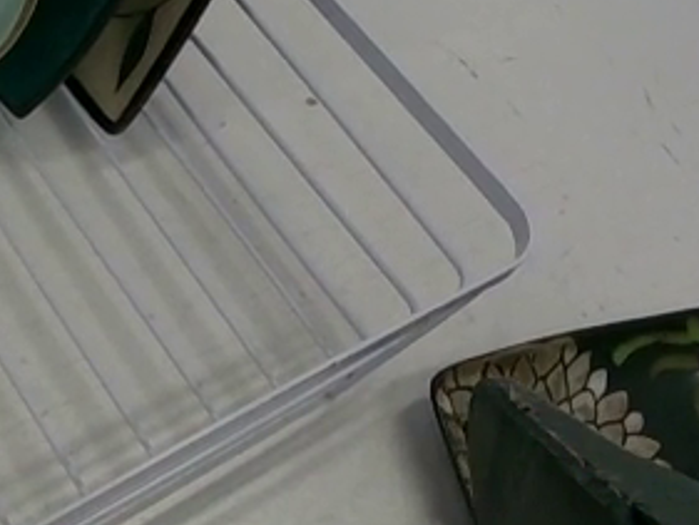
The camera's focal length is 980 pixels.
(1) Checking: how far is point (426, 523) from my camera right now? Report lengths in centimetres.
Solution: about 40.3 cm
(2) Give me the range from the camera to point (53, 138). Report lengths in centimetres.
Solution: about 43.0 cm
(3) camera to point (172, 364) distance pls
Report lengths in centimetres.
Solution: about 39.5 cm
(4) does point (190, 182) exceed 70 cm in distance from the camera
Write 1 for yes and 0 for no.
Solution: 0
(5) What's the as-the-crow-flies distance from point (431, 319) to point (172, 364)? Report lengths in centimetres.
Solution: about 12.2 cm
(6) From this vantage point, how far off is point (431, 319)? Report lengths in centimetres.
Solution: about 32.7 cm
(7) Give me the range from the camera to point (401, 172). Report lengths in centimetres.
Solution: about 50.8 cm
